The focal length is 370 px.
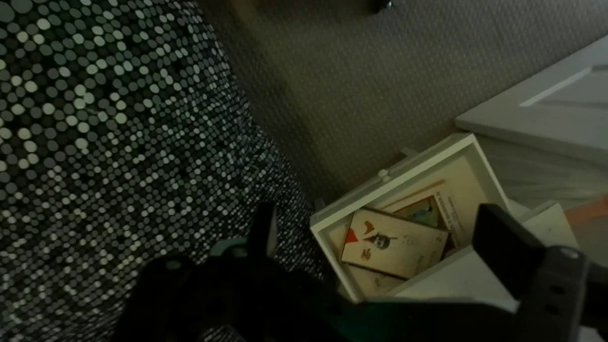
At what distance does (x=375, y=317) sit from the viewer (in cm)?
8.1

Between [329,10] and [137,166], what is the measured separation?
787 millimetres

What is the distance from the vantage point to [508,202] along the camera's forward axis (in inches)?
22.99

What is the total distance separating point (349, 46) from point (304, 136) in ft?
0.977

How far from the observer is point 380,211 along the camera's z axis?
60.8 cm

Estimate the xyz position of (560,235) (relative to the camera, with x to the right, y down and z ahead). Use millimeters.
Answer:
(355, 90, 514)

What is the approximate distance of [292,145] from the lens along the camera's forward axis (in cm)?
115.8

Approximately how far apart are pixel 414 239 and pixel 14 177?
561 millimetres

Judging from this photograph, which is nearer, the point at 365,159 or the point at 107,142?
the point at 107,142

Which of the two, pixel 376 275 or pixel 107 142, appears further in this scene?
pixel 376 275

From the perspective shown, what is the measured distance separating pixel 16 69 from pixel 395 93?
0.934 meters

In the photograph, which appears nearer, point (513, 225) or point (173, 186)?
point (513, 225)

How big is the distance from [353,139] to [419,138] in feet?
0.684

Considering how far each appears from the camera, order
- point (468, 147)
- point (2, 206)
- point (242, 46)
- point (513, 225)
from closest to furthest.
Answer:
point (513, 225) → point (2, 206) → point (468, 147) → point (242, 46)

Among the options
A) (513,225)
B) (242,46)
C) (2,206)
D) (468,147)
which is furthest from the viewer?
(242,46)

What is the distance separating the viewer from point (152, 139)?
503 millimetres

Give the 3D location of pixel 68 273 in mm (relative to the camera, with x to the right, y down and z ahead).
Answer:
(-310, 134, 485)

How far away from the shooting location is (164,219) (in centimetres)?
50.9

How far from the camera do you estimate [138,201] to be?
0.496m

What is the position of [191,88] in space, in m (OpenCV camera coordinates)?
(-0.166, -0.121, 0.547)

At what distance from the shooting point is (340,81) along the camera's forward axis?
111.5 cm

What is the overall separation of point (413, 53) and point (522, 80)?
1.140ft

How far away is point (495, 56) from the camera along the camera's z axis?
111.1 centimetres
